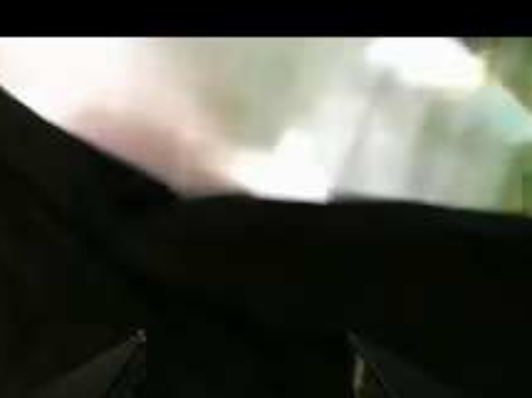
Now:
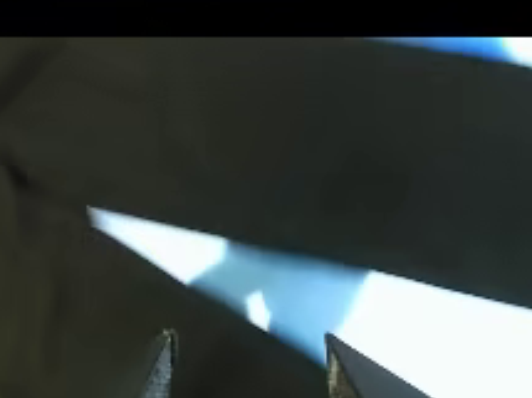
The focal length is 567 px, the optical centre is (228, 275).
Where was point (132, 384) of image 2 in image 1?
on the gripper
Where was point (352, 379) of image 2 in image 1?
on the gripper
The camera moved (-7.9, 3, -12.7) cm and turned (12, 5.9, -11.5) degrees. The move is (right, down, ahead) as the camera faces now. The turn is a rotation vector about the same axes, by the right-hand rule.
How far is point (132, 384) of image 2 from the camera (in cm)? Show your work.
Same point in image 1: it moves with the camera, so can't triangulate
Estimated depth ~ 13.2 cm
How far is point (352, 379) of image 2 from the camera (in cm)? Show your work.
Same point in image 1: it moves with the camera, so can't triangulate
Estimated depth ~ 13.3 cm
